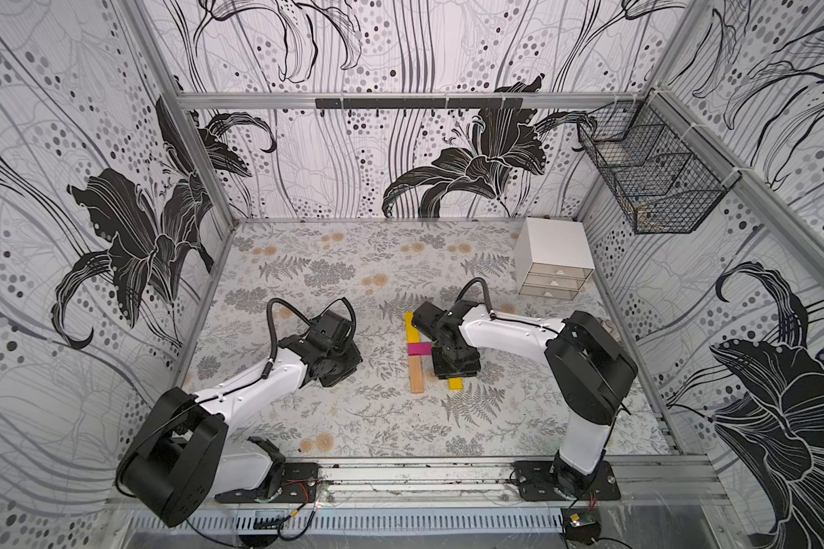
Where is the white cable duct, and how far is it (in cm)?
(403, 519), 71.5 cm
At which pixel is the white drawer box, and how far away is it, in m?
(556, 264), 0.922 m
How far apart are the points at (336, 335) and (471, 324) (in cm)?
25.4
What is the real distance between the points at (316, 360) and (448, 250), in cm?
64.7
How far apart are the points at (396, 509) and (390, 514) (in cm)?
1.5
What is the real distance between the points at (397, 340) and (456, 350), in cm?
26.1
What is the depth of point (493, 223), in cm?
123.2
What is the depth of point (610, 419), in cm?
47.5
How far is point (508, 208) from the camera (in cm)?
124.6
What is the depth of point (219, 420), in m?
0.439
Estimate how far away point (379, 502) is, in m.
0.732
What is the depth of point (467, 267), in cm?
111.2
